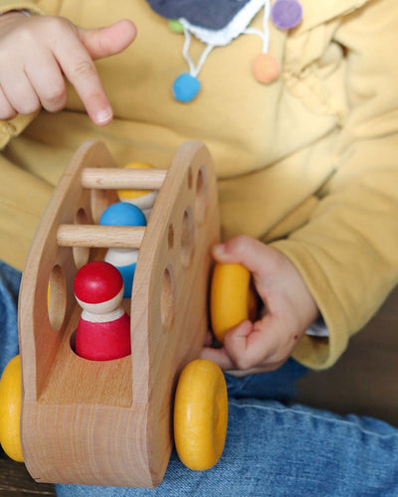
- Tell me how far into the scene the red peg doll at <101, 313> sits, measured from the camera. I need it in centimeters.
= 43.5
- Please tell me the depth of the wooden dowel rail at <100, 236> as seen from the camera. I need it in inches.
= 17.0
